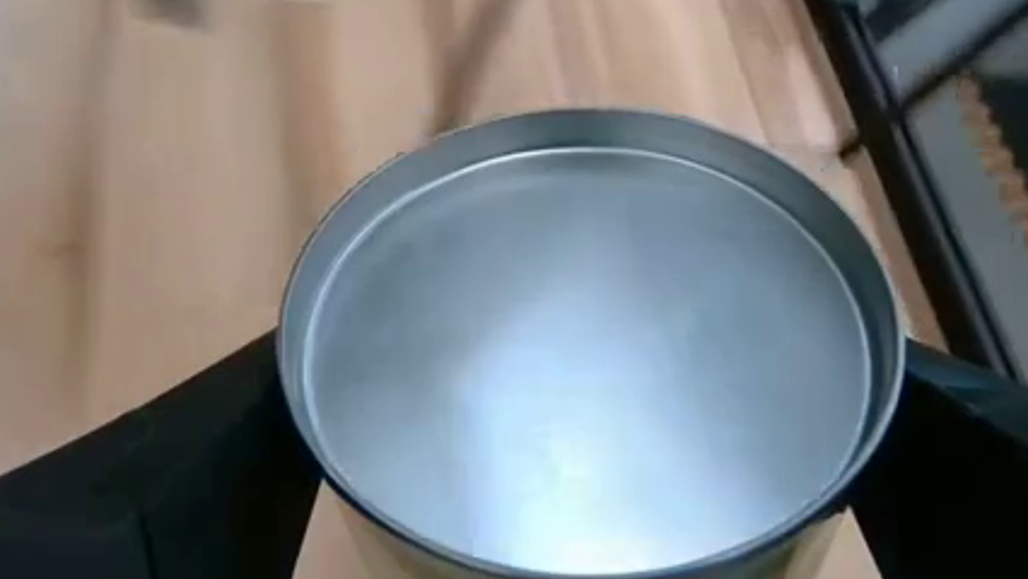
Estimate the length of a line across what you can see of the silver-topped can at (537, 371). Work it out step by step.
Physical span ~ 6.7 cm
Edge pixels: (281, 371), (903, 371)
Apparent span = 903 - 281 = 622 px
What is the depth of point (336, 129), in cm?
34.1
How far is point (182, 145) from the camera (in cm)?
31.5
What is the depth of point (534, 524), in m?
0.082
